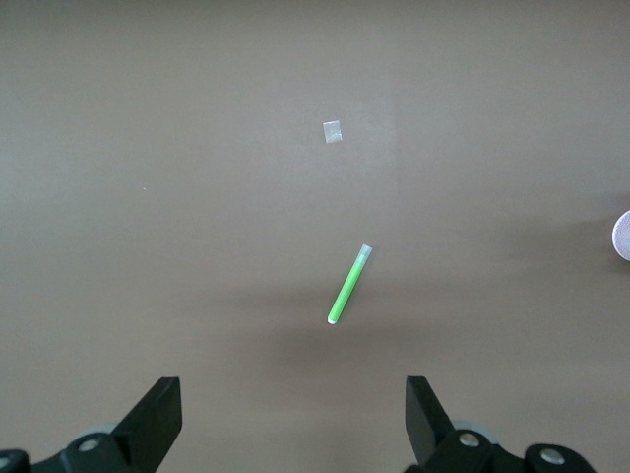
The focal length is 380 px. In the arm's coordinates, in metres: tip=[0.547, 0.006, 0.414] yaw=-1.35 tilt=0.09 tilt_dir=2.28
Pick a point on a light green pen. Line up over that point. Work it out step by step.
Light green pen: pixel (355, 271)
Spot straight below the gripper: (332, 246)
Error right in the picture ≈ 0.035 m
Error up in the picture ≈ -0.037 m
Picture right, in the arm's axes = (cos(yaw), sin(yaw)) = (cos(-1.35), sin(-1.35)) = (0.219, -0.976)
Picture up, in the arm's axes = (-sin(yaw), cos(yaw)) = (0.976, 0.219)
Move = error right × picture right + error up × picture up = 0.035 × (0.219, -0.976) + (-0.037) × (0.976, 0.219) = (-0.028, -0.042) m
Target = tip + move = (0.547, 0.006) + (-0.028, -0.042) = (0.519, -0.036) m
Distance to move = √((-0.028)² + (-0.042)²) = 0.050 m
Lined up to begin with (within 0.02 m)? 0.050 ≥ 0.02, so no
